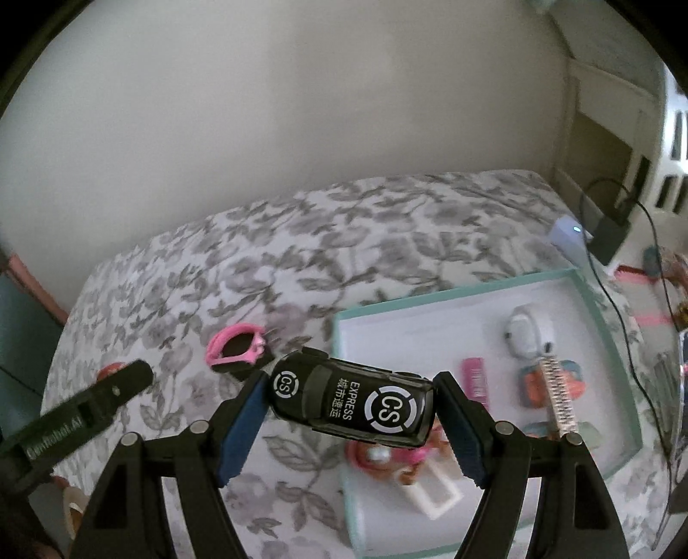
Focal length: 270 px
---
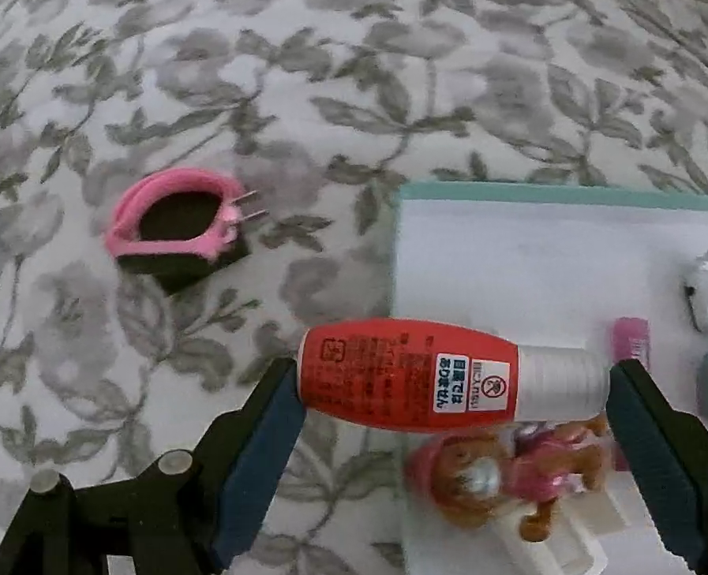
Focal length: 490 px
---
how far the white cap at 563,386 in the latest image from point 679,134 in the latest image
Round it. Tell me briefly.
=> ~29 centimeters
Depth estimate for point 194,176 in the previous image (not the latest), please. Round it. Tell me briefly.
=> Its depth is about 47 centimeters.
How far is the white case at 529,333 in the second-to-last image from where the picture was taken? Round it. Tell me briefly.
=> The white case at 529,333 in the second-to-last image sits about 20 centimeters away.
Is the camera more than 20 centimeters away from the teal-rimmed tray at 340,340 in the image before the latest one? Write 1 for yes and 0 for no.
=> 1
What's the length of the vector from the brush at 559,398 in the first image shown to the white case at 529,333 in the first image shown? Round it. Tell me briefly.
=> It's about 7 centimeters.
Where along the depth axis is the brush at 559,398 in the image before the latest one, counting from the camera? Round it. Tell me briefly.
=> Its depth is about 16 centimeters.
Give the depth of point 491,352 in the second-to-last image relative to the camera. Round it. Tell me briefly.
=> Roughly 24 centimeters.
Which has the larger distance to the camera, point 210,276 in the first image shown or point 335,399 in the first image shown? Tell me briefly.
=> Point 210,276 in the first image shown is deeper.
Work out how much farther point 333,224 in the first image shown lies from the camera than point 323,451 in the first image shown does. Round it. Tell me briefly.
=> Roughly 18 centimeters.
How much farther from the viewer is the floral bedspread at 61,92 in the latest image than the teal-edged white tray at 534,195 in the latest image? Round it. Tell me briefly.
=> 6 centimeters behind.
